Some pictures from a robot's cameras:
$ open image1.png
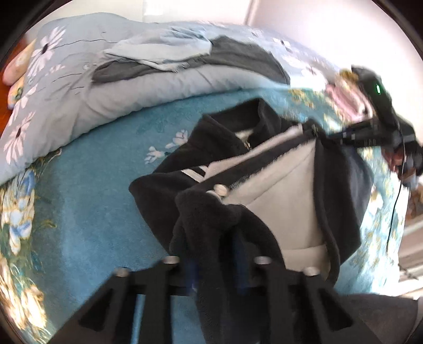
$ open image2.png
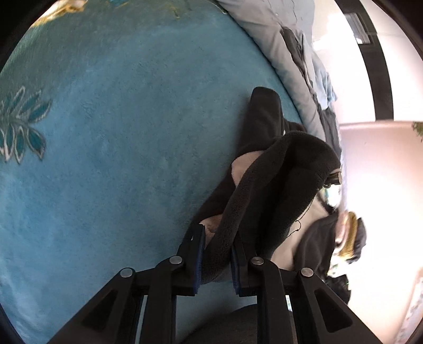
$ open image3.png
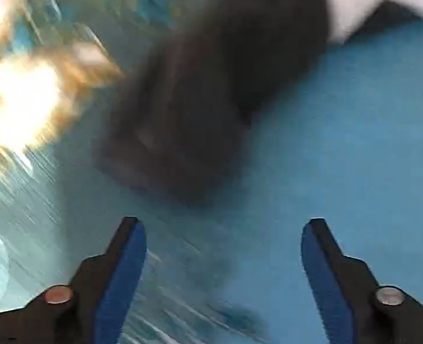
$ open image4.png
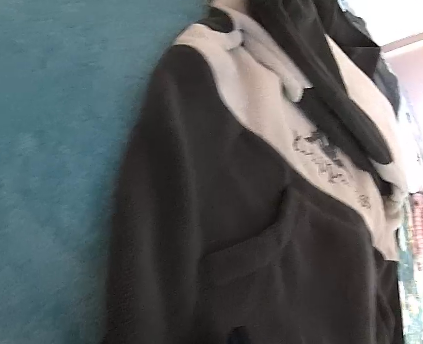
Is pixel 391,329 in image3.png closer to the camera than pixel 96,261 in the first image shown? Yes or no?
Yes

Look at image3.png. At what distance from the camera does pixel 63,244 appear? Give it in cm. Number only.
20.2

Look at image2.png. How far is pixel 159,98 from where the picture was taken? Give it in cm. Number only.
12.9

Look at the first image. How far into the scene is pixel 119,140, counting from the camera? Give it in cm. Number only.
23.9

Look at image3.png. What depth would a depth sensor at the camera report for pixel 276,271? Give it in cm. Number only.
16.7

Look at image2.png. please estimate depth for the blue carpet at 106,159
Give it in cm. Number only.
10.1

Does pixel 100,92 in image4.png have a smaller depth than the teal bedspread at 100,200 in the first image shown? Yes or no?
Yes

